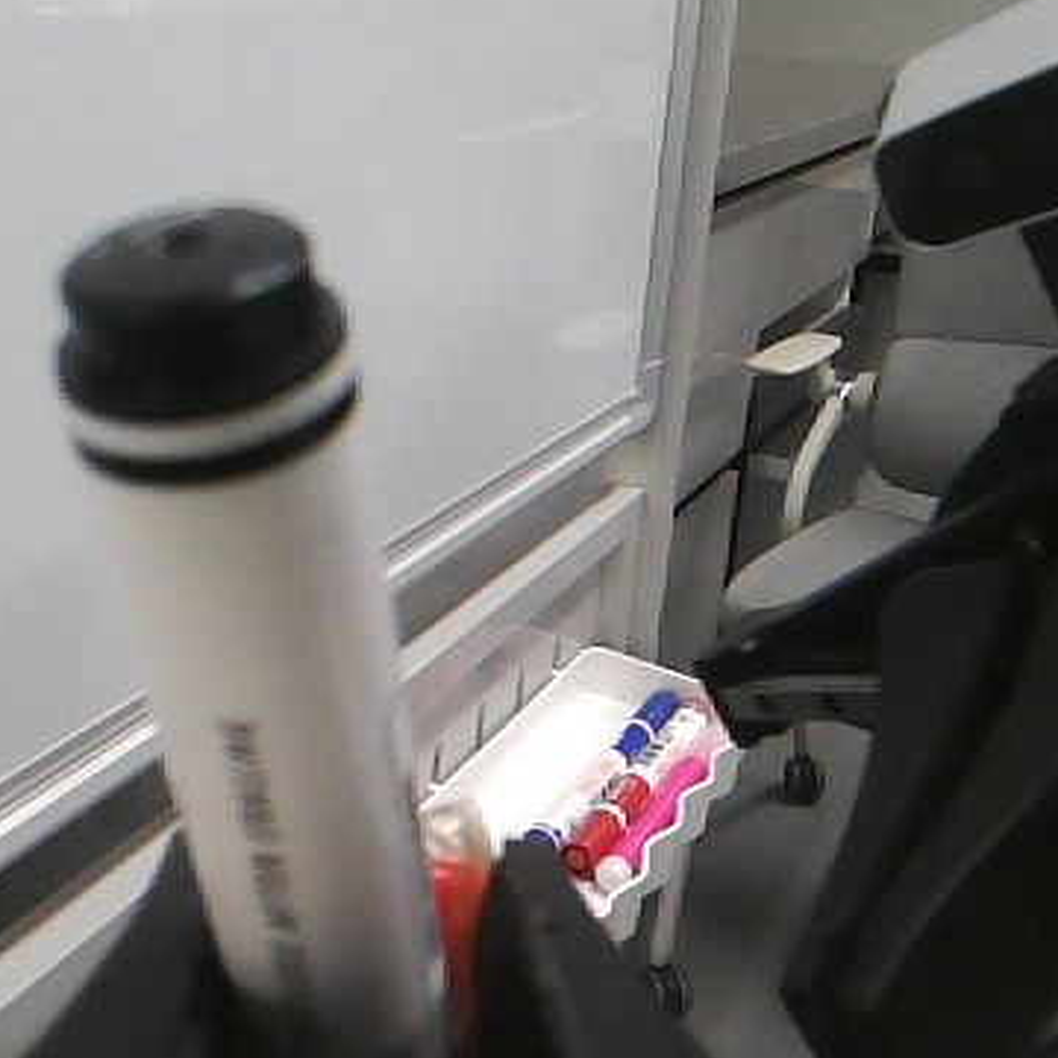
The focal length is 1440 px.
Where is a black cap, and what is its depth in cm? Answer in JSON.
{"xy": [204, 315], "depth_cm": 6.5}
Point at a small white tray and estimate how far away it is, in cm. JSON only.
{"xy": [577, 718], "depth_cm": 66.0}
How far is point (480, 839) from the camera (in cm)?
10.7
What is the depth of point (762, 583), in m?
1.466
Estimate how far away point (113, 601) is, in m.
0.355
